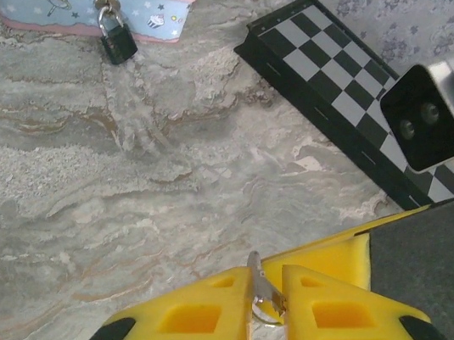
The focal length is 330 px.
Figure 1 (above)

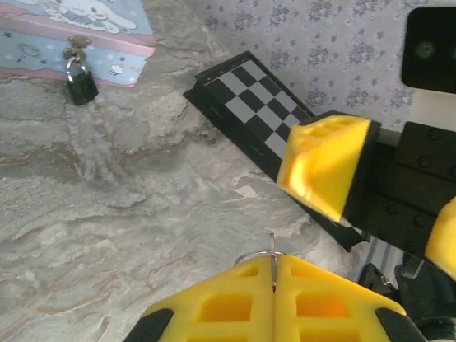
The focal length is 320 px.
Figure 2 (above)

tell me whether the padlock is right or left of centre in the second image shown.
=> left
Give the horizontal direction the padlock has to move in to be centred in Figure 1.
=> right
